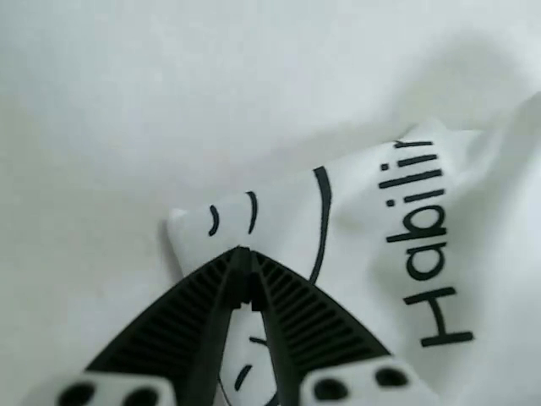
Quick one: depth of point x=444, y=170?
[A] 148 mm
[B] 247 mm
A
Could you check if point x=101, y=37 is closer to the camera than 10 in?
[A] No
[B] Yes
B
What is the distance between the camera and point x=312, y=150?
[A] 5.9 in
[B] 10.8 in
A
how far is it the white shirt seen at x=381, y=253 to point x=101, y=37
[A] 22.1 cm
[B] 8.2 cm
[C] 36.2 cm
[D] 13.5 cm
D
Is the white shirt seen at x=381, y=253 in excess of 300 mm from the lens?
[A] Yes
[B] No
B
